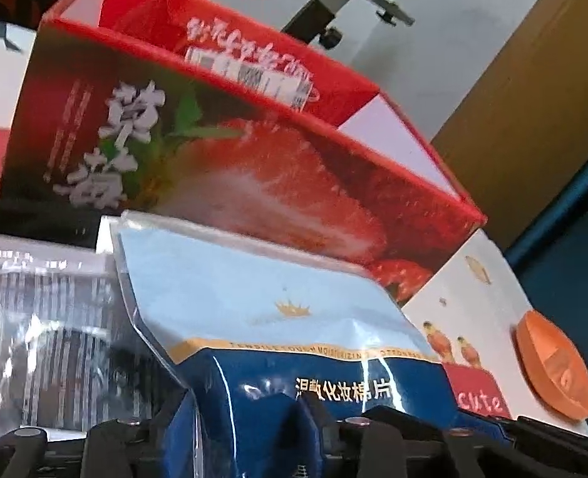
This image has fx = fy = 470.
the depth at the orange dish @ (x=555, y=362), in centimeters?
Answer: 47.1
Is the distance from the camera to the open red strawberry box @ (x=251, y=161) greater than the distance to pixel (x=488, y=29)?
Answer: No
What's the range from the camera to pixel (x=102, y=326), in centimeters?
Answer: 16.7
